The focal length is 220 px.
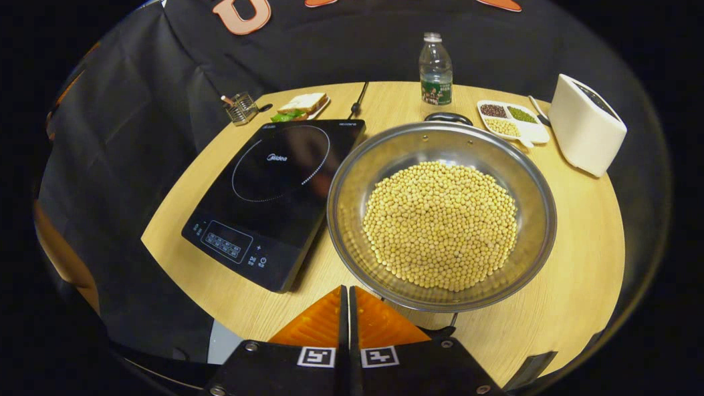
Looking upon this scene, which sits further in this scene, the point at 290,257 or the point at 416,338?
the point at 290,257

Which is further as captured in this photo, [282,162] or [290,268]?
[282,162]

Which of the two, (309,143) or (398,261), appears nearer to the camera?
(398,261)

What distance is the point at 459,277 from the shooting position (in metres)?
0.196

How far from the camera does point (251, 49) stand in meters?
0.592

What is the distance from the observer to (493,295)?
14.6 cm

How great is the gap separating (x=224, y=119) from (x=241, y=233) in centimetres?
89.4

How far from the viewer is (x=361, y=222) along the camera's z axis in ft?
0.854

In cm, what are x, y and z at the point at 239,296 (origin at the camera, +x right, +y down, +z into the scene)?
(-15.7, 15.9, 24.2)

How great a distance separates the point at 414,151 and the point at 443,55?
0.690 ft

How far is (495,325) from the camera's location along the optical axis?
0.160m

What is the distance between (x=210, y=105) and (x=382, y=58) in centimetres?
78.4

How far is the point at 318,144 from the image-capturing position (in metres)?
0.333

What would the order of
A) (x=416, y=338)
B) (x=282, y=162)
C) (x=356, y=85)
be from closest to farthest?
(x=416, y=338), (x=282, y=162), (x=356, y=85)

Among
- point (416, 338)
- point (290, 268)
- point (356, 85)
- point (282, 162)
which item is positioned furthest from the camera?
point (356, 85)

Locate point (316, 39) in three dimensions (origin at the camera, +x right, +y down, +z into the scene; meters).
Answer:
(-0.117, -0.620, 0.539)

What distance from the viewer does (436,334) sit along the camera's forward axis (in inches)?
6.71

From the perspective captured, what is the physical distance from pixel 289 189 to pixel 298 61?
68.3cm

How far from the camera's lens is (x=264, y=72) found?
0.700m

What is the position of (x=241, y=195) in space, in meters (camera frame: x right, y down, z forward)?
(-0.169, -0.005, 0.295)

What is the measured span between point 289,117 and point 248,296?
429 millimetres

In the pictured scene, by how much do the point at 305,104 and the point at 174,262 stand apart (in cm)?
49.7

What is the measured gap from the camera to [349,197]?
25.8cm
